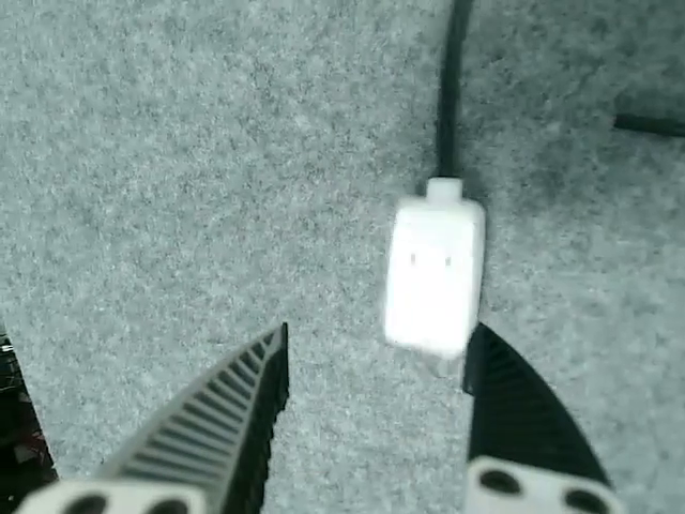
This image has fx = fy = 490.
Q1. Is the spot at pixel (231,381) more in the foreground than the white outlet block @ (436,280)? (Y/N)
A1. Y.

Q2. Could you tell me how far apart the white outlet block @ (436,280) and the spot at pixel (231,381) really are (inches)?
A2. Approximately 3.6 in.

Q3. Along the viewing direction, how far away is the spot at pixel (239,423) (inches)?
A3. Approximately 3.5 in.

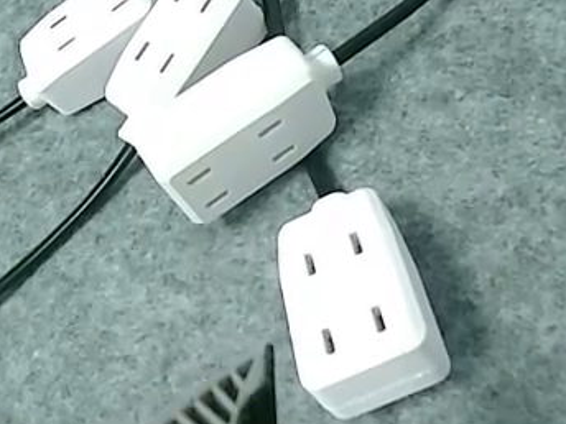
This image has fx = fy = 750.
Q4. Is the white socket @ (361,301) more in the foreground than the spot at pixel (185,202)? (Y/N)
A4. Y.

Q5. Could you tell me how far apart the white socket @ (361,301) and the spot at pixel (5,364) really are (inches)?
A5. Approximately 4.5 in.

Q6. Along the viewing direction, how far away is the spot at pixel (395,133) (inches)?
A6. Approximately 7.6 in.

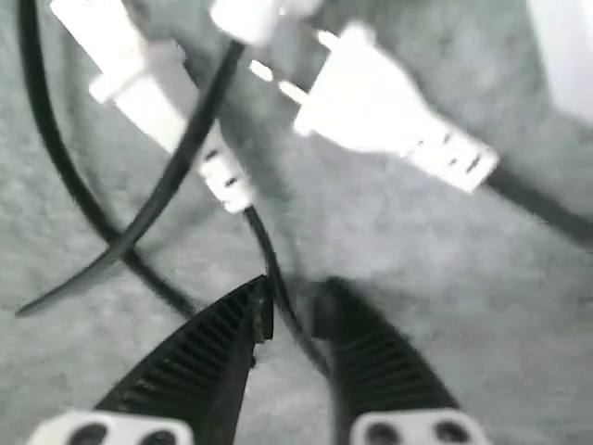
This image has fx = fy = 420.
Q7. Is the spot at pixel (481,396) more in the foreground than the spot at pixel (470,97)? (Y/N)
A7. N.

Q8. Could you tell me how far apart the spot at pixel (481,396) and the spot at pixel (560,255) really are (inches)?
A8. Approximately 2.2 in.

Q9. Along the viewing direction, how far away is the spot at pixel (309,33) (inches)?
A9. Approximately 3.2 in.

